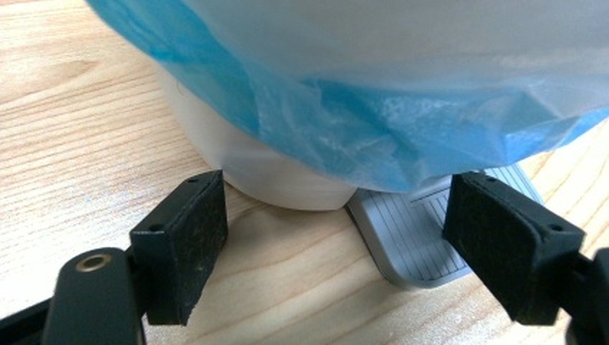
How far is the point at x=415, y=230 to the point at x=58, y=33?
0.172 m

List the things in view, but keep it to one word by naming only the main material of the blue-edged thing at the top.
Plastic

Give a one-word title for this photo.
Bin

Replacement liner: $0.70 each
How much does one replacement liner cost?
$0.70 each

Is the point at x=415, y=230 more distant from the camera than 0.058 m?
Yes

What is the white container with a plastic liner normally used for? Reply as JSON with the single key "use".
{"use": "holding rubbish"}

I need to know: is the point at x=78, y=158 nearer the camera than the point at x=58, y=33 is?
Yes

